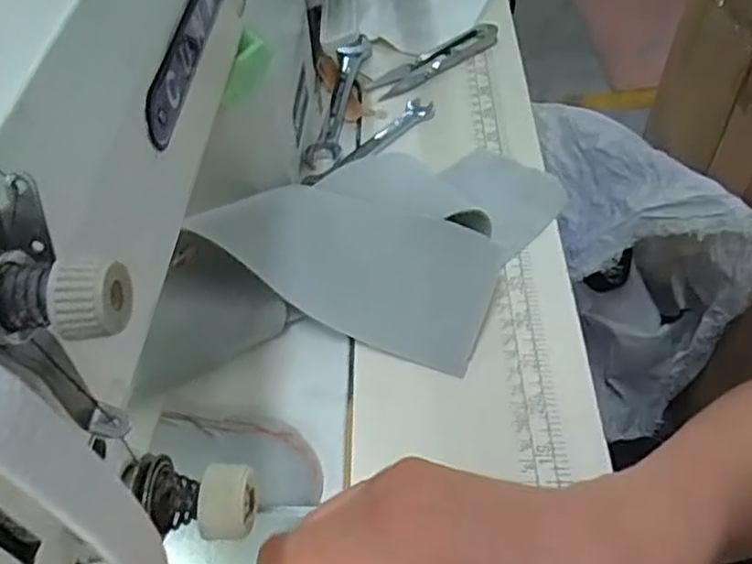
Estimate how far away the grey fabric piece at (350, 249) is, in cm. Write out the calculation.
Edge pixels: (192, 215), (462, 374)
Physical span across the view ~ 17.9 cm
Span in pixels = sqrt((462 - 192)**2 + (374 - 215)**2) = 313 px
Focal length ~ 670 px
Distance from the camera = focal length * physical span / span in pixels = 670 * 17.9 / 313 = 38.3 cm
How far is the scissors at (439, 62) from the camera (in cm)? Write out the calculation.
Edge pixels: (368, 91), (496, 25)
Physical span across the view ~ 10.8 cm
Span in pixels = sqrt((496 - 368)**2 + (91 - 25)**2) = 144 px
Distance from the camera = focal length * physical span / span in pixels = 670 * 10.8 / 144 = 50.3 cm
